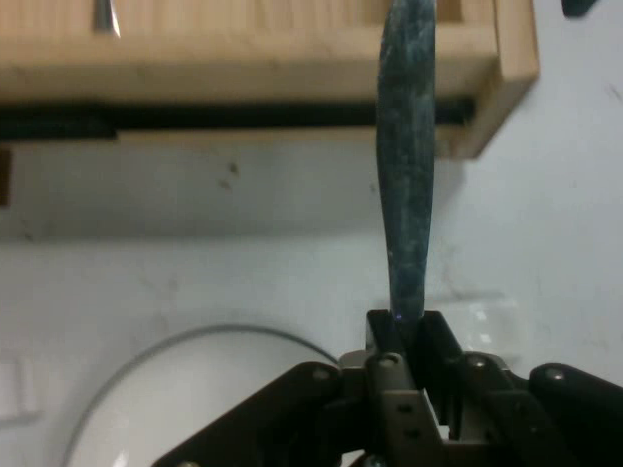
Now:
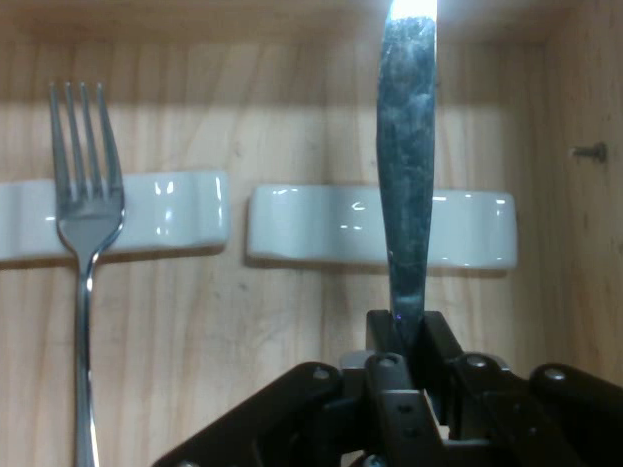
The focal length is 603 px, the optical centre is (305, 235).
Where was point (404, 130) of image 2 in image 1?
moved
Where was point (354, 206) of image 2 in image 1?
out of view
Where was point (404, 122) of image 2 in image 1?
moved
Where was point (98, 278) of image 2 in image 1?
out of view
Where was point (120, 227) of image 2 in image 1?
out of view
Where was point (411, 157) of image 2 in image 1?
moved
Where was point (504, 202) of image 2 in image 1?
out of view
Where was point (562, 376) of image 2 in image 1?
on the gripper
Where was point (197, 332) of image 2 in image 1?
out of view
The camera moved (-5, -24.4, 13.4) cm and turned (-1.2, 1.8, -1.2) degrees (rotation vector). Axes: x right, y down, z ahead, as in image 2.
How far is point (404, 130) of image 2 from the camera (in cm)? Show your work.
Match in image 1: it moved, so can't triangulate
Estimated depth ≈ 16.3 cm
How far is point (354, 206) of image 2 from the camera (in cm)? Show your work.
Match in image 1: out of view, so can't triangulate
Estimated depth ≈ 25.0 cm
